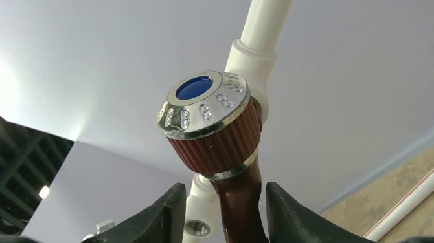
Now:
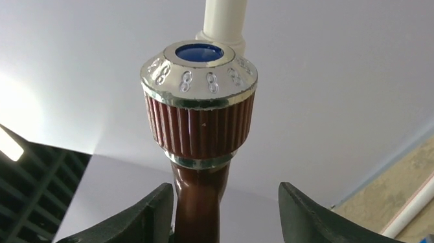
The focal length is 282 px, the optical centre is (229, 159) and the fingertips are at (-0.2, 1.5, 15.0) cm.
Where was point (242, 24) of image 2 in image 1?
[279, 37]
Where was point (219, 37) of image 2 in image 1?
[257, 47]
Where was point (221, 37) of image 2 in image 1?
[259, 47]
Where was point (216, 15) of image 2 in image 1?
[257, 25]
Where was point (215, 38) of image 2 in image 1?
[252, 48]
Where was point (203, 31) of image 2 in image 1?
[240, 39]
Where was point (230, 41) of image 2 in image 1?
[264, 53]
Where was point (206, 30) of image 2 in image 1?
[244, 38]
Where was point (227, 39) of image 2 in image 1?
[263, 50]
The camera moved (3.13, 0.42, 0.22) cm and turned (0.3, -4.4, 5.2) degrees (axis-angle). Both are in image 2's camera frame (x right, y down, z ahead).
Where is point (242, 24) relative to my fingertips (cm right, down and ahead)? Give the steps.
Match in image 1: (279, 37)
Lens distortion: small
Corrected for the turn = (279, 37) rotated by (-0.3, 4.4, -5.2) degrees = (290, 32)
Shift in x = 290 - 242 = 48 px
Pixels from centre = 290 - 229 = 61 px
Depth = (focal length · move right - pixels from centre · move ahead) / shift = (282 · 3.13 - 61 · 0.22) / 48 = (882.66 - 13.42) / 48 = 869.24 / 48 = 18.1 cm
Right of the camera = (x - centre x) · depth / focal length = (242 - 229) · 18.1 / 282 = 0.8 cm
Down from the camera = (y - centre y) · depth / focal length = (24 - 159) · 18.1 / 282 = -8.7 cm
Offset = (right, down, depth) - fingertips = (0.8, -8.7, 18.1) - (-0.2, 1.5, 15.0) = (1.0, -10.2, 3.1) cm
Between the fingers? no
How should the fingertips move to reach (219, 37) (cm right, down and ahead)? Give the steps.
Match in image 1: (257, 47)
Lens distortion: small
Corrected for the turn = (257, 47) rotated by (-0.3, 4.4, -5.2) degrees = (269, 45)
Shift in x = 269 - 219 = 50 px
Pixels from centre = 269 - 229 = 40 px
Depth = (focal length · move right - pixels from centre · move ahead) / shift = (282 · 3.13 - 40 · 0.22) / 50 = (882.66 - 8.8) / 50 = 873.86 / 50 = 17.5 cm
Right of the camera = (x - centre x) · depth / focal length = (219 - 229) · 17.5 / 282 = -0.6 cm
Down from the camera = (y - centre y) · depth / focal length = (37 - 159) · 17.5 / 282 = -7.6 cm
Offset = (right, down, depth) - fingertips = (-0.6, -7.6, 17.5) - (-0.2, 1.5, 15.0) = (-0.4, -9.1, 2.5) cm
Between the fingers? no
